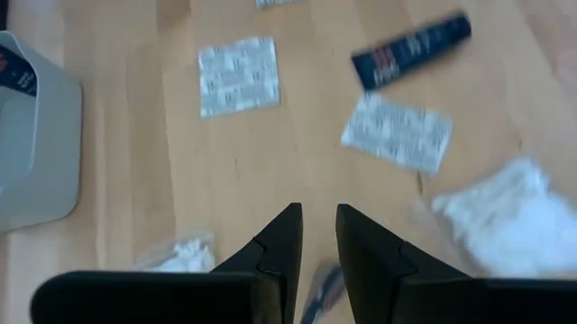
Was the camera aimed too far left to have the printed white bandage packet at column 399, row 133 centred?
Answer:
yes
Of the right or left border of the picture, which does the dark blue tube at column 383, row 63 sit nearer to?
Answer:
right
